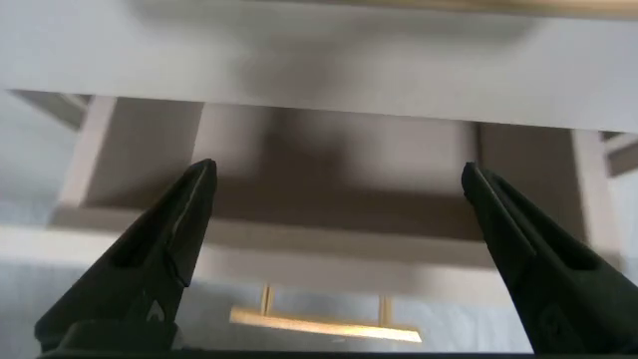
Input: Measured from the camera, is the point at column 233, row 199 farther than the point at column 95, row 249? Return JSON.
Output: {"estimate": true}
Input: depth of the point at column 445, row 332 relative to the point at column 339, row 142, how much more
Report lengths in m. A rough figure will do. Return JSON.
Output: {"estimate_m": 0.28}
Input: Which object, the point at column 38, row 302 or the point at column 248, row 205, has more distance to the camera? Return JSON.
Output: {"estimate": "point at column 38, row 302"}
